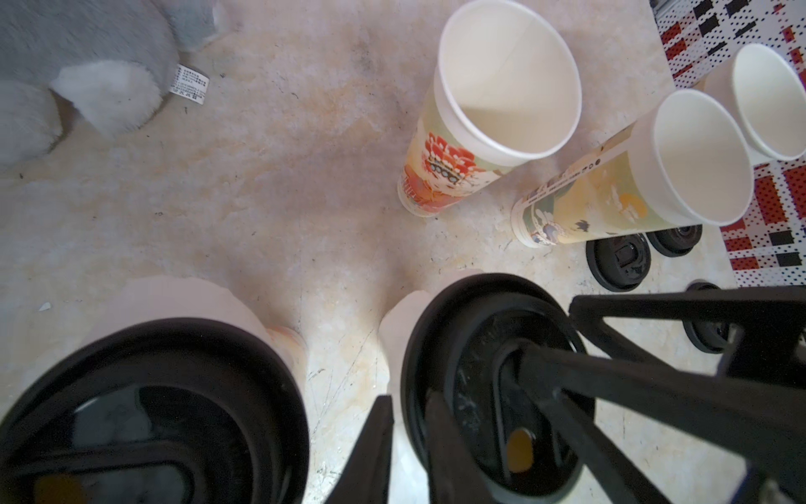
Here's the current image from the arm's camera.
* **the grey plush dog located at x=90, y=49 forward separation from the jaw tips along the tool axis:** 17.4 cm
* **horizontal and vertical fingertip correction for the black round plastic lid located at x=493, y=313:** 3.3 cm right, 1.8 cm up
* **the black round plastic lid located at x=493, y=313 range from camera:** 10.9 cm
